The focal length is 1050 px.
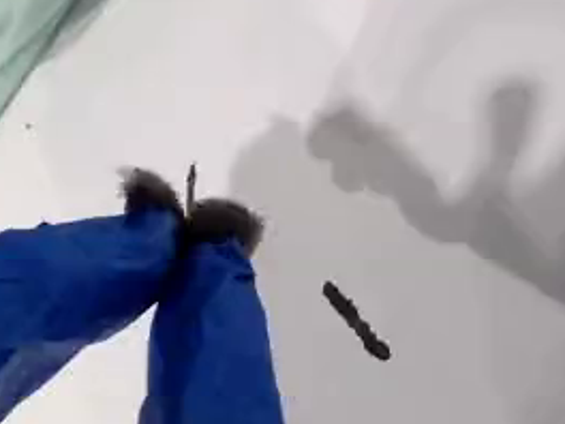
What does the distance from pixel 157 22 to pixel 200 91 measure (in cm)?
1.5

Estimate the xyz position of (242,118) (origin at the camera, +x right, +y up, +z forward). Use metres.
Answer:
(-0.007, 0.016, 0.180)

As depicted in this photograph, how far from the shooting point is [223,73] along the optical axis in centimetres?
18.2

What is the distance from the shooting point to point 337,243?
0.172m

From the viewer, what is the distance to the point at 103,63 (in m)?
0.200

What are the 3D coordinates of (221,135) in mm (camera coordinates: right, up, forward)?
(-11, 13, 184)

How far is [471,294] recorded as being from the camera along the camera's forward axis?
0.520 feet

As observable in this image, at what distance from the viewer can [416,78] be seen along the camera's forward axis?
16.0 cm

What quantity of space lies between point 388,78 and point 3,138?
0.094 meters

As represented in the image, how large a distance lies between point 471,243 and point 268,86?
0.043 metres

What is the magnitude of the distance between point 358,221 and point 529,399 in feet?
0.123

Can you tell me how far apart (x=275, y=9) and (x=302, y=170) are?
26 mm

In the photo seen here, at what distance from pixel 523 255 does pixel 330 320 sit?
0.035m

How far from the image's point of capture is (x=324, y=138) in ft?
0.560

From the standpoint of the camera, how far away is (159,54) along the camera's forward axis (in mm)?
190

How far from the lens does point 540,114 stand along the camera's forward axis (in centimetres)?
14.9

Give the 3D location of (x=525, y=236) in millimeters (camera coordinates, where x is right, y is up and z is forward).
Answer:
(34, -4, 152)

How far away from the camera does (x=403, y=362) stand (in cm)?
16.7
